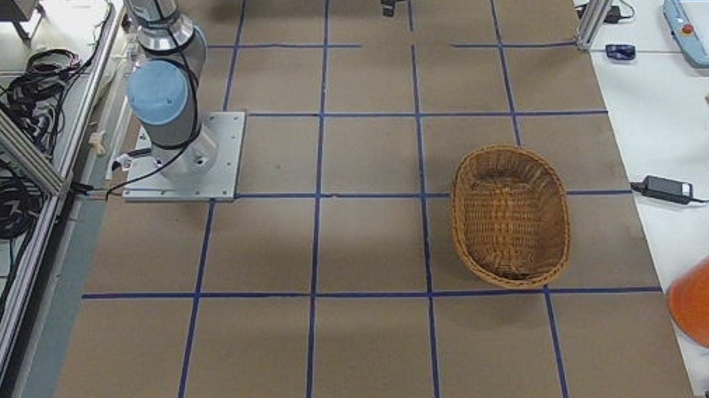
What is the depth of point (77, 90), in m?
2.22
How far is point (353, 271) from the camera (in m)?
1.09
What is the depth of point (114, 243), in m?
1.12
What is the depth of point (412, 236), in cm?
112.8
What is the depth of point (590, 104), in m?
1.31
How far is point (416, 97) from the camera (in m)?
1.33
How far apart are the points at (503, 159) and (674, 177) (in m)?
0.48
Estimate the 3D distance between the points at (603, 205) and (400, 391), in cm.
61.9
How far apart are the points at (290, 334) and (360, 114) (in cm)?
58.4
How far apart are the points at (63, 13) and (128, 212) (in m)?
1.84
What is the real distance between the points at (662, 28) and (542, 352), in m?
1.14
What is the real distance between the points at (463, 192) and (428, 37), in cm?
53.8
